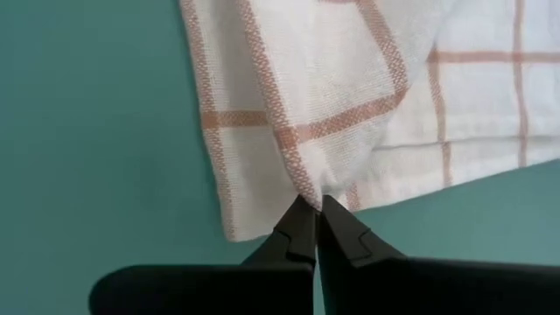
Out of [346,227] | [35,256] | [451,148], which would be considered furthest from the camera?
[451,148]

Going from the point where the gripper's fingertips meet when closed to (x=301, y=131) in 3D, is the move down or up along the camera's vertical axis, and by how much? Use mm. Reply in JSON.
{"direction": "up", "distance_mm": 29}

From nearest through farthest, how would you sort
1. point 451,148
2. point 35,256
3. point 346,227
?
1. point 346,227
2. point 35,256
3. point 451,148

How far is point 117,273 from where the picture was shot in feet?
0.113

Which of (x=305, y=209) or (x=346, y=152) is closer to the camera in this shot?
(x=305, y=209)

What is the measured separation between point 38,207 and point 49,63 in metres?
0.056

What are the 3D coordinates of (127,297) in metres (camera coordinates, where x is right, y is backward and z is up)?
(-0.019, -0.035, -0.017)

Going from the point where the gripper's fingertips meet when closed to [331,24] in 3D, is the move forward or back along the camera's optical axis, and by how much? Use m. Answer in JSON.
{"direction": "forward", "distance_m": 0.028}

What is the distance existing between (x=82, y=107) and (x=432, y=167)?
179 mm

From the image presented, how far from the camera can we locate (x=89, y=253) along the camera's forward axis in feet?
0.380

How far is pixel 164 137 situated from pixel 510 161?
0.214 metres

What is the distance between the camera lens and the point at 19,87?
0.349 ft

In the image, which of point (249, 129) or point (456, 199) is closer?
point (249, 129)

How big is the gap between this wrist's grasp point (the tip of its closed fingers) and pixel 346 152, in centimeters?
3.3

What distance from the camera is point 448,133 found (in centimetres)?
16.6

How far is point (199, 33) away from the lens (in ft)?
0.408

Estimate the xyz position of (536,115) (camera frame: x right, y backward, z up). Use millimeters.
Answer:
(167, -184, 28)

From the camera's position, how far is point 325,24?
0.137m

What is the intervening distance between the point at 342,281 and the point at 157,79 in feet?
0.354

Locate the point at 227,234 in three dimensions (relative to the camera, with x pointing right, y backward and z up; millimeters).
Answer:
(-25, -131, -35)

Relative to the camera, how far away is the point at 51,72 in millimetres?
109

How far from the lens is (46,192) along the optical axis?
0.362ft

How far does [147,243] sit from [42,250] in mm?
38

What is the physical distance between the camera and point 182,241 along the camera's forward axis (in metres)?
0.128

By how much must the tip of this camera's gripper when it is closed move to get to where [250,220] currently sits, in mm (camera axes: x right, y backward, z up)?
(-25, -24, -11)

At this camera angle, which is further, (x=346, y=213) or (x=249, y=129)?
(x=249, y=129)
